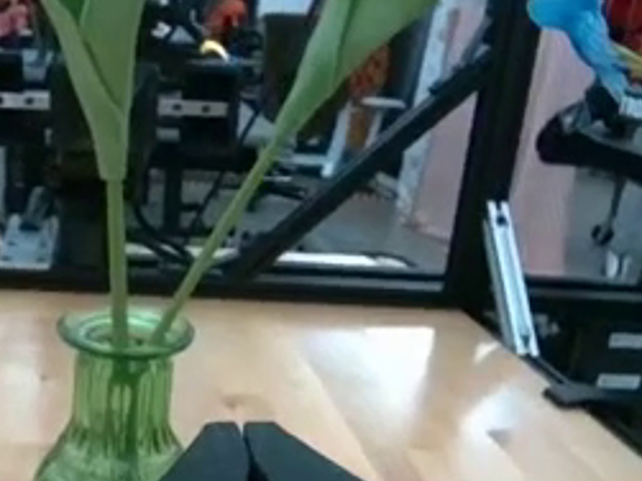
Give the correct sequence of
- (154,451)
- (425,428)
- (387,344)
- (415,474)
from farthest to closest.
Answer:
(387,344)
(425,428)
(415,474)
(154,451)

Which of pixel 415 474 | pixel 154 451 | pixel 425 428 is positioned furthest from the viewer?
pixel 425 428

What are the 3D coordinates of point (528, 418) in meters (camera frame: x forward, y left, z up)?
(0.617, -0.145, -0.128)

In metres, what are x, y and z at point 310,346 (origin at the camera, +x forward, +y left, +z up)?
(0.694, 0.010, -0.089)

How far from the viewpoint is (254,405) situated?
0.567 m

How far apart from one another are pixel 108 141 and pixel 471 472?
0.365 meters

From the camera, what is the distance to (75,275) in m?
0.745

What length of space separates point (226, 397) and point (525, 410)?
22.2cm

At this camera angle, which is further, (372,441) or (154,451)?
(372,441)

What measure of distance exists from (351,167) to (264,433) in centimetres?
69.4

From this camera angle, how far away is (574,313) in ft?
2.879

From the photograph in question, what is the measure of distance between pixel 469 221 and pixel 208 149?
1.040 feet

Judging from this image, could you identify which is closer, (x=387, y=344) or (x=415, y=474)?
(x=415, y=474)

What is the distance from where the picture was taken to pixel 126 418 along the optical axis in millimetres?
295

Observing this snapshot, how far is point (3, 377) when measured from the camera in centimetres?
55.0

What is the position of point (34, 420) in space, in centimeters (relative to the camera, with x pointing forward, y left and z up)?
(49.6, 18.0, -11.3)

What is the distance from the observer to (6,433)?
0.475m

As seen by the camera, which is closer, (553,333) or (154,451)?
(154,451)

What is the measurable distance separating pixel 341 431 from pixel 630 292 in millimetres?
464

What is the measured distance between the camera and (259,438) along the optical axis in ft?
0.322

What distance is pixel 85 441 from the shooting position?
0.299m

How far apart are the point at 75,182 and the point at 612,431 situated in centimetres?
47.2

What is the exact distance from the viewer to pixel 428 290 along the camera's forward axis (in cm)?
85.0
